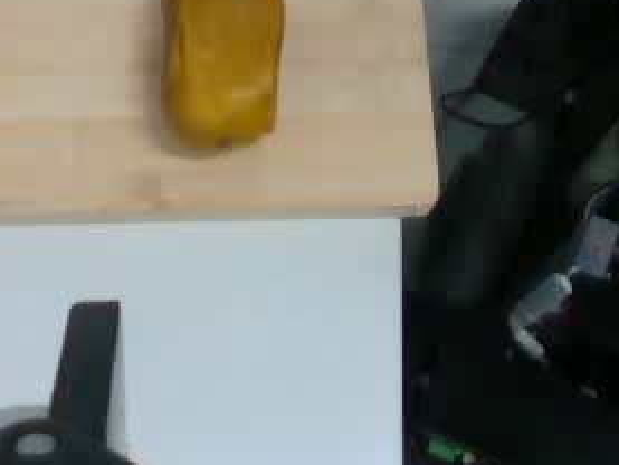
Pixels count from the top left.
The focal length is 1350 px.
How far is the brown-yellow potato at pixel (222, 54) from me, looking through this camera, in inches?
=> Looks like 23 inches.
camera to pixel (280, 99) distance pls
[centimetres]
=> About 64 centimetres.
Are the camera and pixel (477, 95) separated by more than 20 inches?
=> yes
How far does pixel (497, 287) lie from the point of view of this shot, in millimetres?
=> The depth is 1083 millimetres.
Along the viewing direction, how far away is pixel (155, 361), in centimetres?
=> About 60 centimetres from the camera.
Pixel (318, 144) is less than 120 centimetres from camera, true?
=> yes
